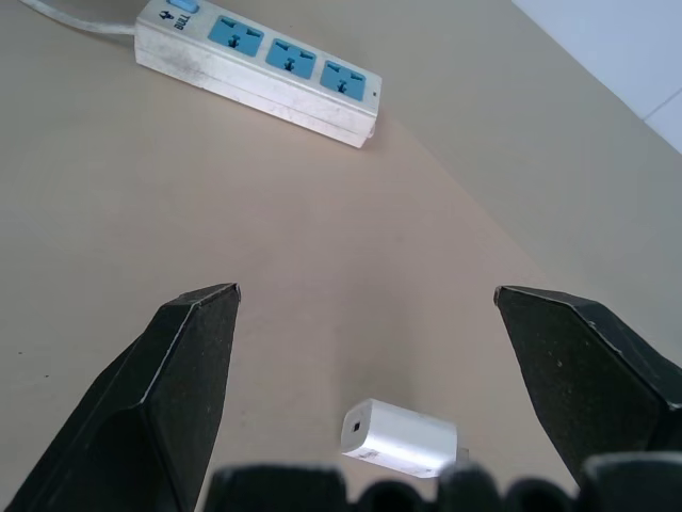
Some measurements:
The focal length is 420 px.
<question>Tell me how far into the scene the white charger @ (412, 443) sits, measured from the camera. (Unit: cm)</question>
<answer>20.6 cm</answer>
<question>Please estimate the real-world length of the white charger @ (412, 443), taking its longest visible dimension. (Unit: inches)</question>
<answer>2.4 in</answer>
